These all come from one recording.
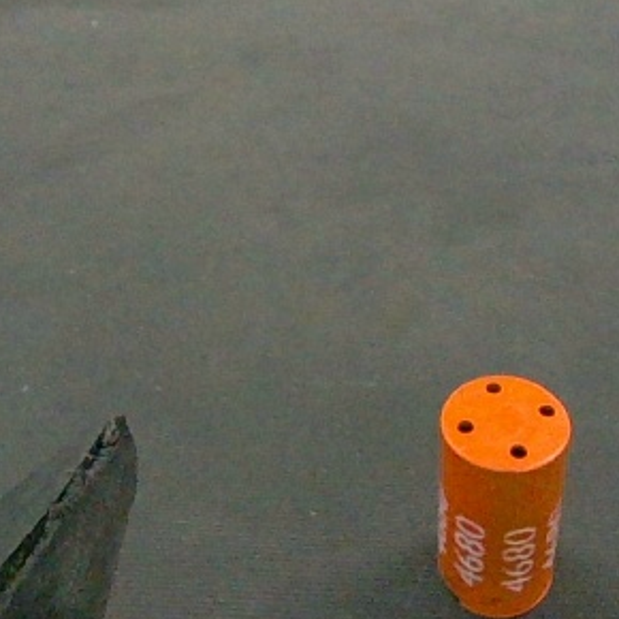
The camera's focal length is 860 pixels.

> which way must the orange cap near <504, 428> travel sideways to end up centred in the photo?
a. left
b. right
a
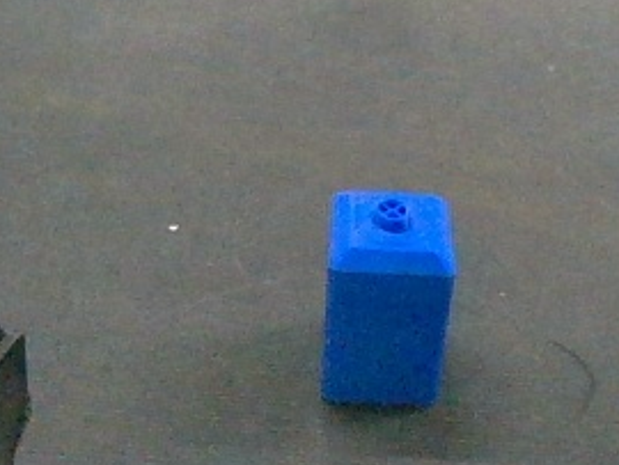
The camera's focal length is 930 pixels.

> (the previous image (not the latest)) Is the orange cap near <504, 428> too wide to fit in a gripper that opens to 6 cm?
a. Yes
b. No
b
